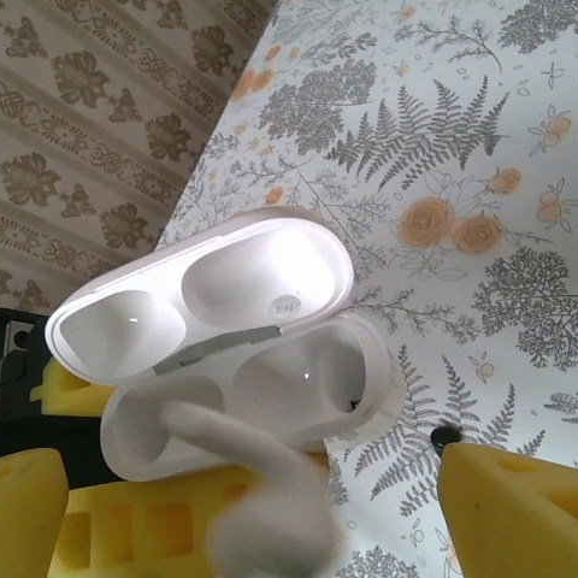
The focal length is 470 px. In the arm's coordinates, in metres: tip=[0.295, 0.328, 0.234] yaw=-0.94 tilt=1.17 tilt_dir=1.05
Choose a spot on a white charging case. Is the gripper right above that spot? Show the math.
White charging case: pixel (223, 322)
Where the gripper would land: (252, 467)
Offset right in the image ≈ 0.013 m, after correcting for the viewing angle (in raw pixels, the point is left of the landing spot)
Offset up in the image ≈ 0.021 m
Image right, in the arm's axes = (cos(yaw), sin(yaw)) = (cos(-0.94), sin(-0.94)) = (0.590, -0.808)
Image up, in the arm's axes = (-sin(yaw), cos(yaw)) = (0.808, 0.590)
Move = offset right · image right + offset up · image up = 0.013 · (0.590, -0.808) + 0.021 · (0.808, 0.590) = (0.025, 0.002) m
Goal = tip + move = (0.295, 0.328) + (0.025, 0.002) = (0.320, 0.330) m
Length of the move = √(0.025² + 0.002²) = 0.025 m
Lined up (within 0.02 m)? 0.025 ≥ 0.02, so no
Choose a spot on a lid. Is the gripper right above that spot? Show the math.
Lid: pixel (269, 271)
Where the gripper would land: (252, 467)
Offset right in the image ≈ 0.025 m
Offset up in the image ≈ 0.025 m
Image right, in the arm's axes = (cos(yaw), sin(yaw)) = (cos(-0.94), sin(-0.94)) = (0.590, -0.808)
Image up, in the arm's axes = (-sin(yaw), cos(yaw)) = (0.808, 0.590)
Move = offset right · image right + offset up · image up = 0.025 · (0.590, -0.808) + 0.025 · (0.808, 0.590) = (0.035, -0.005) m
Goal = tip + move = (0.295, 0.328) + (0.035, -0.005) = (0.330, 0.323) m
Length of the move = √(0.035² + (-0.005)²) = 0.035 m
Lined up (within 0.02 m)? 0.035 ≥ 0.02, so no
